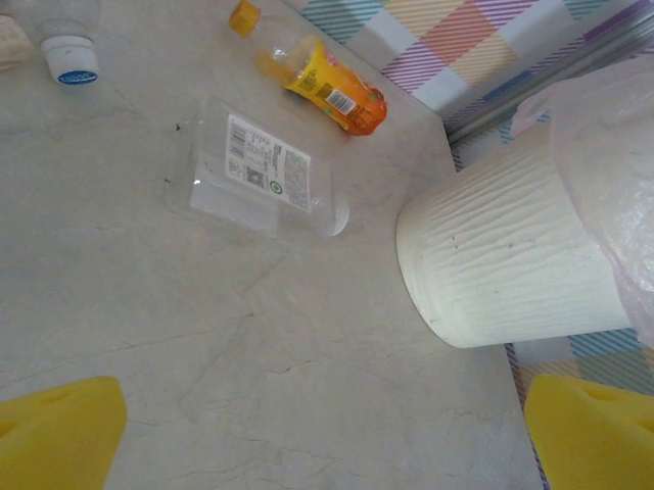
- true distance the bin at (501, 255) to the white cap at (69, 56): 16 inches
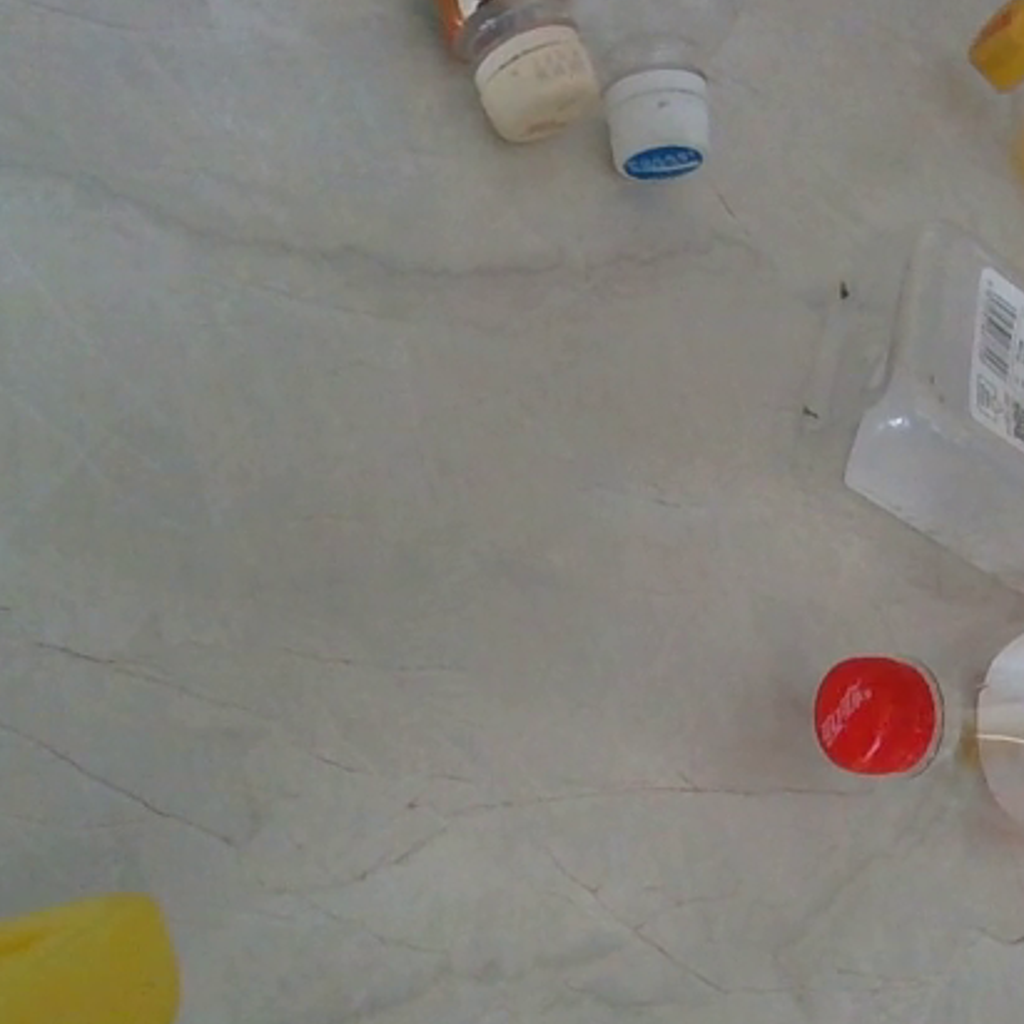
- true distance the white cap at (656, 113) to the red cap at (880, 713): 7 inches
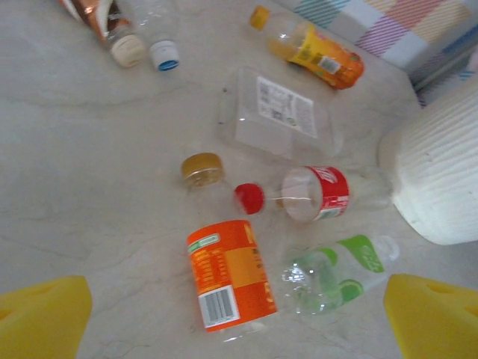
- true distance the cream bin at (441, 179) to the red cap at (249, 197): 12 inches
